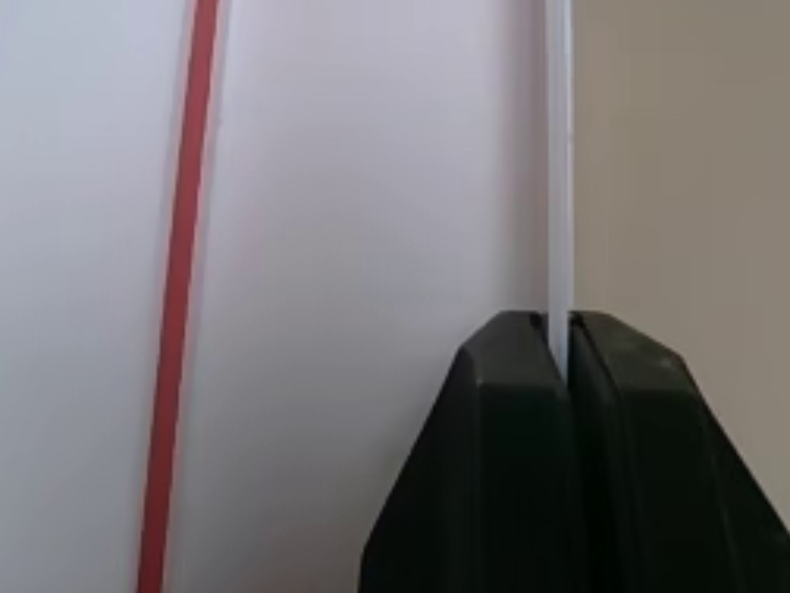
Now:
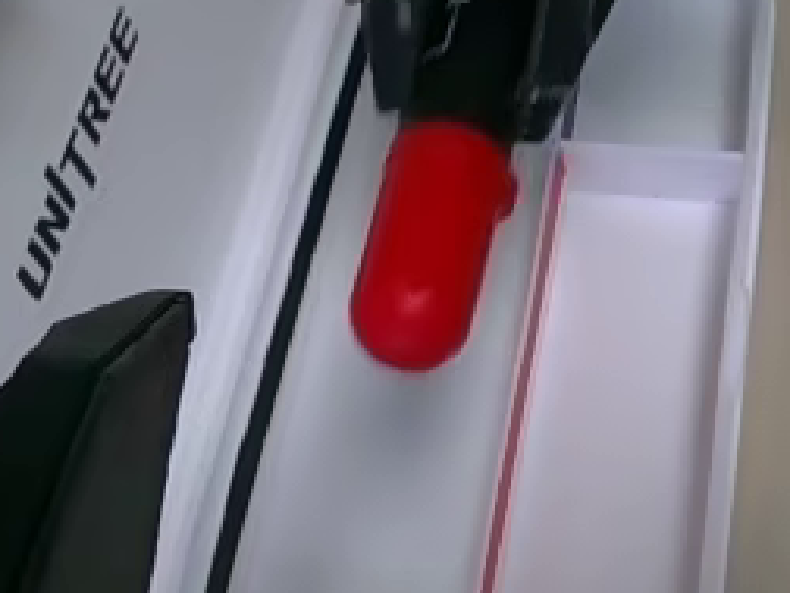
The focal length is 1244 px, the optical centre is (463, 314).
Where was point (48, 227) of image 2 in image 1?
out of view
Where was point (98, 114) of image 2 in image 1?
out of view
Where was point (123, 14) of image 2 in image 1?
out of view
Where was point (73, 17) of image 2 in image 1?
out of view
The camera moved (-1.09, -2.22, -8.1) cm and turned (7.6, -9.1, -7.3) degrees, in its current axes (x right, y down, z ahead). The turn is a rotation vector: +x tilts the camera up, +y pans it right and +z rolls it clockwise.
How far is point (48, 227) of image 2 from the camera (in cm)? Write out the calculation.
Same point in image 1: out of view, so can't triangulate
Depth ≈ 20.1 cm
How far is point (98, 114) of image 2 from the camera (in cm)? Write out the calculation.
Same point in image 1: out of view, so can't triangulate
Depth ≈ 21.2 cm
